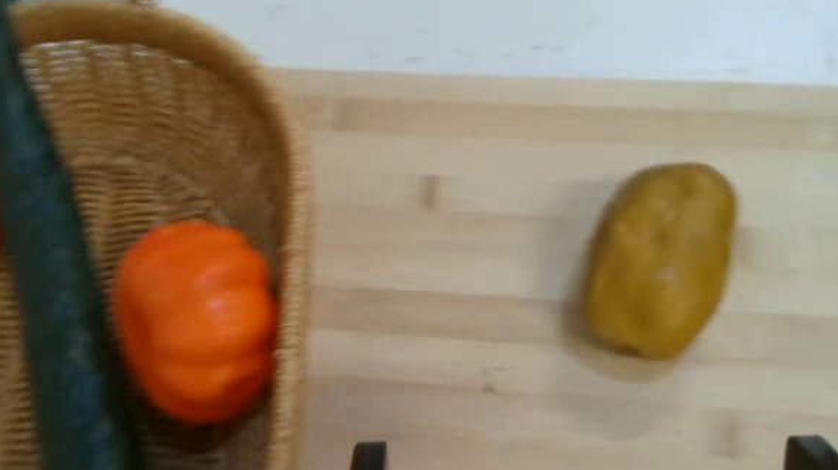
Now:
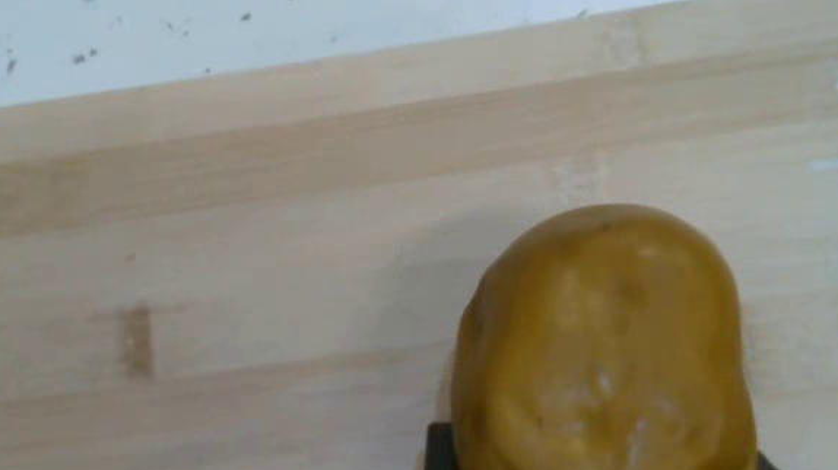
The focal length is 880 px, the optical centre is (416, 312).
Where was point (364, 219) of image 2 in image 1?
[558, 156]
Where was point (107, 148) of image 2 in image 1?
[428, 100]
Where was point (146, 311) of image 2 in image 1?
[437, 178]
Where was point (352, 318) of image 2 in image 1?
[543, 200]
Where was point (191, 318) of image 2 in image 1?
[460, 186]
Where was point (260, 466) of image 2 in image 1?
[485, 256]
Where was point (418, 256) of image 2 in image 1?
[583, 177]
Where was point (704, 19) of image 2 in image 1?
[760, 93]
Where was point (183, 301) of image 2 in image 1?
[457, 177]
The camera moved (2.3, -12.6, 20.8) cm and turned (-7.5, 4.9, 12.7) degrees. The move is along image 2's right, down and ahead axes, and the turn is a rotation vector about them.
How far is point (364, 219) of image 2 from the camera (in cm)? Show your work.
Match in image 1: (558, 156)
Lens distortion: small
Corrected for the turn = (558, 156) rotated by (7.5, -4.9, -12.7) degrees = (434, 16)
Disparity in y = 16 - 219 = -203 px
Pixels from centre = 16 - 312 = -296 px
Depth = (focal length * move down - pixels from centre * move ahead) / disparity = (880 * (-12.6) - (-296) * 20.8) / (-203) = (-11088 - (-6156.8)) / (-203) = -4931.2 / (-203) = 24.3 cm
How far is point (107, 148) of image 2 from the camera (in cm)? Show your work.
Match in image 1: (428, 100)
Lens distortion: small
Corrected for the turn = (428, 100) rotated by (7.5, -4.9, -12.7) degrees = (290, -16)
Disparity in x = 290 - 107 = 183 px
Pixels from centre = 290 - 416 = -126 px
Depth = (focal length * move right - pixels from centre * move ahead) / disparity = (880 * 2.3 - (-126) * 20.8) / 183 = (2024 - (-2620.8)) / 183 = 4644.8 / 183 = 25.4 cm
